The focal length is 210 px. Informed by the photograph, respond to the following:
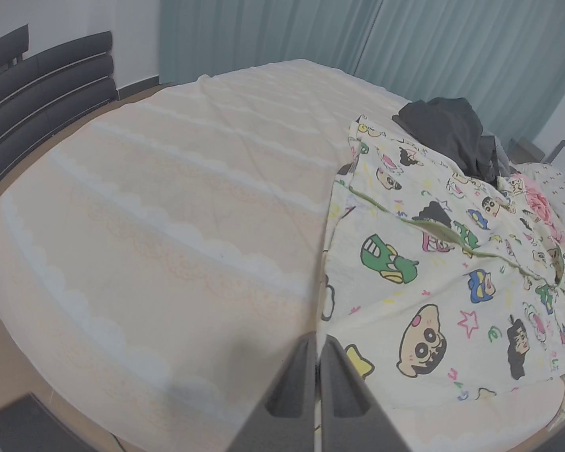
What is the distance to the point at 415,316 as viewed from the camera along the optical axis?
0.339ft

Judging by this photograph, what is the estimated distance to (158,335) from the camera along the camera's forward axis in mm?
93

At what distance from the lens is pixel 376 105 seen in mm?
552

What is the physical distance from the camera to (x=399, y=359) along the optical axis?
3.43 inches

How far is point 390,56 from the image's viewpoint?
3.376ft

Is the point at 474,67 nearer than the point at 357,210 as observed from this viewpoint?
No

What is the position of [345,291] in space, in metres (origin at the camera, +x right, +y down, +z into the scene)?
(0.034, 0.036, 0.108)

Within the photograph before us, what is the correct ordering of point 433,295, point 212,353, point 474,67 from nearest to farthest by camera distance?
1. point 212,353
2. point 433,295
3. point 474,67

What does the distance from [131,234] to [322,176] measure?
0.583 feet

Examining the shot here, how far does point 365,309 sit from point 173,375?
0.10 metres

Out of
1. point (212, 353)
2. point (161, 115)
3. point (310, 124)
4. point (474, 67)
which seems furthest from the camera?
point (474, 67)

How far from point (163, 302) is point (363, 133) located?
1.159 feet

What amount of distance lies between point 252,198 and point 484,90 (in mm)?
1916

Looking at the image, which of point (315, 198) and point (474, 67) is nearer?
point (315, 198)

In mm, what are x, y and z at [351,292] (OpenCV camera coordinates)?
(38, 37, 108)

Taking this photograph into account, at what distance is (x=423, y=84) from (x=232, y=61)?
1443 mm

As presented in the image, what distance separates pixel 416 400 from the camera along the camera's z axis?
0.240 ft

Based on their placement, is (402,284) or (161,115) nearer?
(402,284)

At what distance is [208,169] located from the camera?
0.19 meters

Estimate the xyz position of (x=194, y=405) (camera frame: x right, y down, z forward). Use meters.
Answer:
(-0.045, 0.083, 0.076)

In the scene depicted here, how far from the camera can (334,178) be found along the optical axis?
20.0 cm

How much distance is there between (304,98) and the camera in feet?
1.34

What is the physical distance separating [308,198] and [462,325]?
161mm
